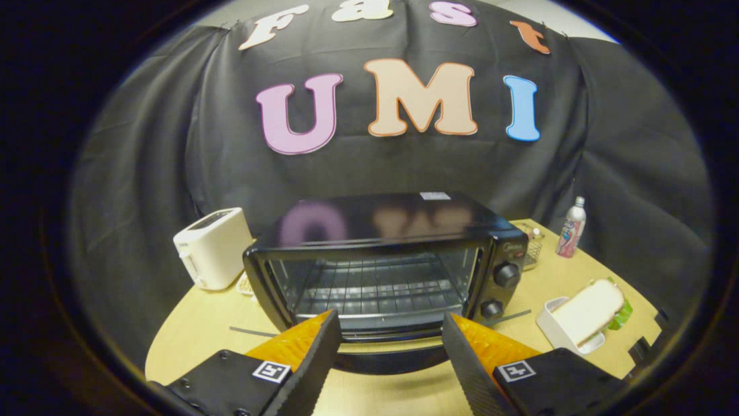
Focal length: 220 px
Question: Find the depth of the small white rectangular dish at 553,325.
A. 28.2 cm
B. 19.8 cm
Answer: B

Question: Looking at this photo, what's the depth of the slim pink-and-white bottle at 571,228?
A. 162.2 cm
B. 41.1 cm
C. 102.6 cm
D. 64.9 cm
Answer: B

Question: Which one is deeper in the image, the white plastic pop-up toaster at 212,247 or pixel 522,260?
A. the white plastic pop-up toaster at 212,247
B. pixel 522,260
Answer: A

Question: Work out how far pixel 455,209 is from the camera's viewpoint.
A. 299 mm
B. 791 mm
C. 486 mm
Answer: A

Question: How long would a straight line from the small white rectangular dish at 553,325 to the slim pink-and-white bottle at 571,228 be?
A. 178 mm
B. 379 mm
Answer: B

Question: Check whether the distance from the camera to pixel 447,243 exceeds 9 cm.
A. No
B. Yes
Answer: B

